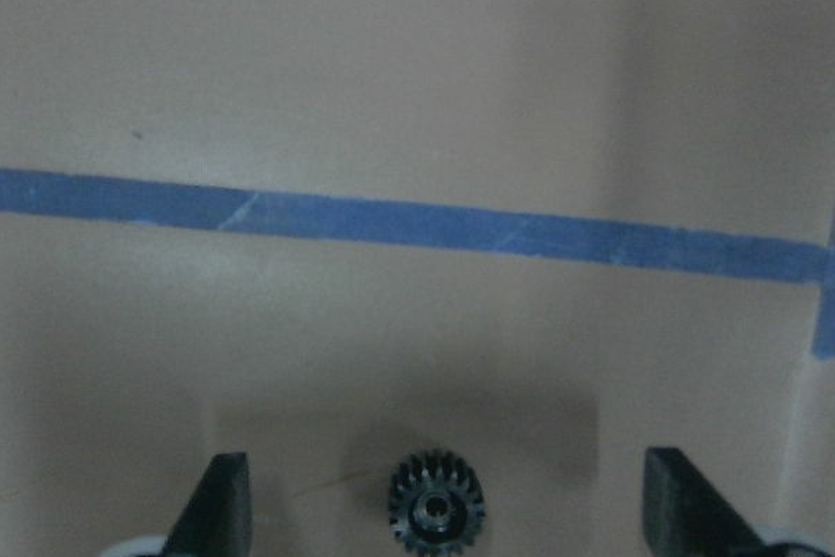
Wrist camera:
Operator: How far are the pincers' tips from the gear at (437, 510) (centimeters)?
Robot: 1.2
